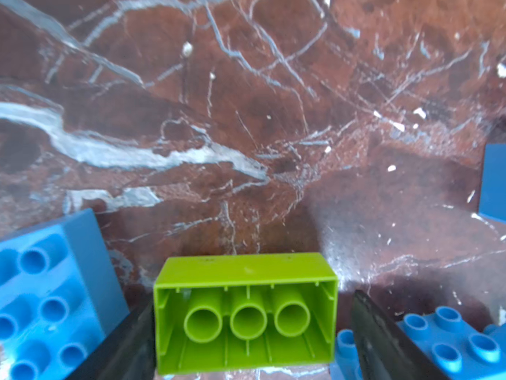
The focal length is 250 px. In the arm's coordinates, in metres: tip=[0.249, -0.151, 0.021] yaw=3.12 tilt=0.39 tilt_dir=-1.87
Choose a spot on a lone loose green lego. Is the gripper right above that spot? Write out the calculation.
Lone loose green lego: pixel (245, 271)
Where the gripper would land: (254, 308)
Gap right in the image ≈ -0.003 m
Gap up in the image ≈ 0.015 m
Image right, in the arm's axes = (cos(yaw), sin(yaw)) = (cos(3.12), sin(3.12)) = (-1.000, 0.022)
Image up, in the arm's axes = (-sin(yaw), cos(yaw)) = (-0.022, -1.000)
Move = gap right × image right + gap up × image up = -0.003 × (-1.000, 0.022) + 0.015 × (-0.022, -1.000) = (0.003, -0.015) m
Target = tip + move = (0.249, -0.151) + (0.003, -0.015) = (0.252, -0.166) m
Distance to move = √(0.003² + (-0.015)²) = 0.015 m
Lined up (within 0.02 m)? 0.015 < 0.02, so yes
